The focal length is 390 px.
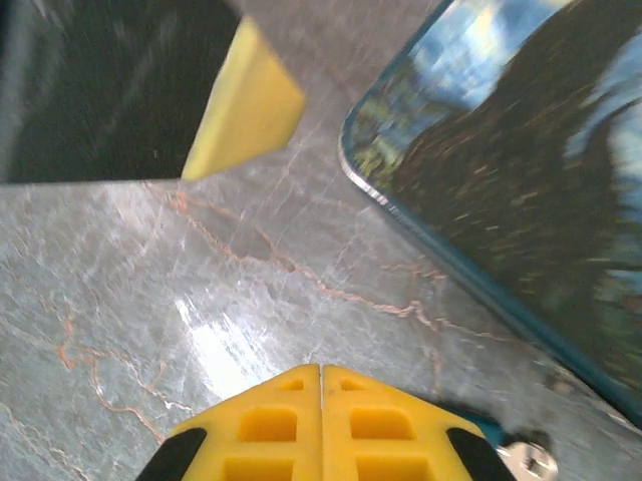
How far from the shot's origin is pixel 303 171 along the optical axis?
0.18 metres

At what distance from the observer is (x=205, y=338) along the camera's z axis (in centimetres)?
18.3

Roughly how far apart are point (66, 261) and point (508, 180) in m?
0.22

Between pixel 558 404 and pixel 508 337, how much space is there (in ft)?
0.09

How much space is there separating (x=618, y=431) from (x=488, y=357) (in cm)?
4.8

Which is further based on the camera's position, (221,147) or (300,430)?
(221,147)

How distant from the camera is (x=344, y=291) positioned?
170mm

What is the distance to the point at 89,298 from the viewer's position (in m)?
0.20

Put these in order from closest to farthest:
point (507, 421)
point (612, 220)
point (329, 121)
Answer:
point (612, 220) → point (507, 421) → point (329, 121)

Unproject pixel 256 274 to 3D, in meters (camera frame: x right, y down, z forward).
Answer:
(-0.032, 0.017, 0.181)

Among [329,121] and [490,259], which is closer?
[490,259]

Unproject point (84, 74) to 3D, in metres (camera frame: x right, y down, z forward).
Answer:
(-0.041, -0.028, 0.066)

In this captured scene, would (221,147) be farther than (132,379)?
No

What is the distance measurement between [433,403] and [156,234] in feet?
0.49

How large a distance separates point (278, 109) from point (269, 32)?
0.12m

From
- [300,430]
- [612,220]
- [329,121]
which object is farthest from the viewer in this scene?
[329,121]

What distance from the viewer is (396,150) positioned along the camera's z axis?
96 millimetres

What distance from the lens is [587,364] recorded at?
81 millimetres

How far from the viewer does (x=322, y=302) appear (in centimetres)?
17.2

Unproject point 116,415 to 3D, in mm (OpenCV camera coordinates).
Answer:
(-101, 87, 188)

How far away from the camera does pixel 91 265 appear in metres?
0.20

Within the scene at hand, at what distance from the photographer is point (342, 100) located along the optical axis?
0.18 metres
